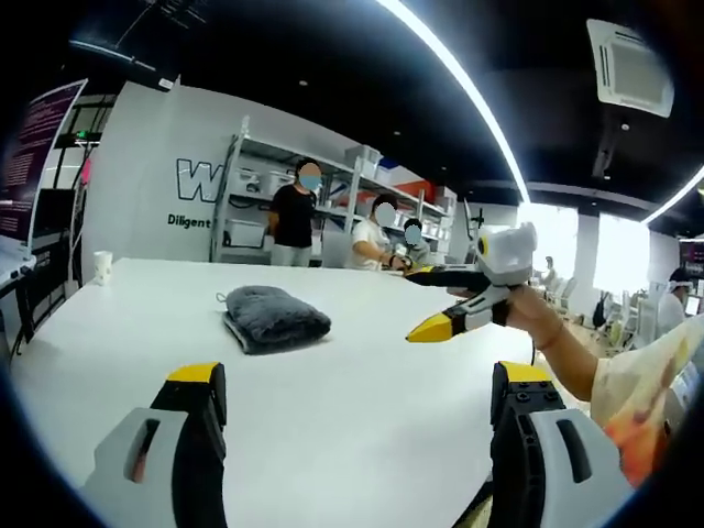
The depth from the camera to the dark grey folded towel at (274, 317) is 13.8 in.
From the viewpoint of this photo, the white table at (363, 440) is 7.4 in away.
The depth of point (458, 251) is 234.6 in.
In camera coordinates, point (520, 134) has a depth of 100.2 in.
